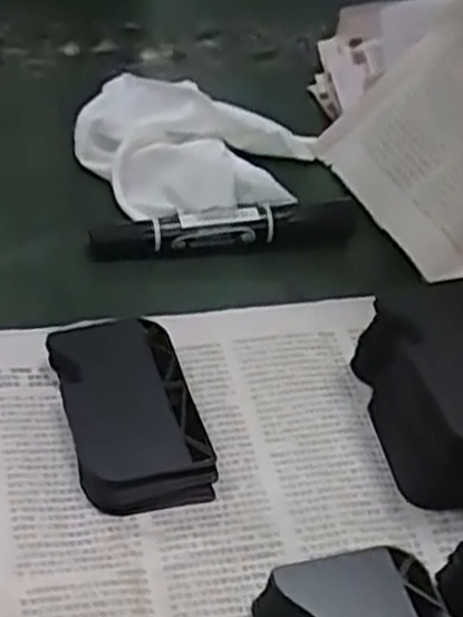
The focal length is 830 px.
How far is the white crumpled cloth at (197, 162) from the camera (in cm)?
47.4
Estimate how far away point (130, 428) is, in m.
0.358
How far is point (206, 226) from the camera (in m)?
0.431
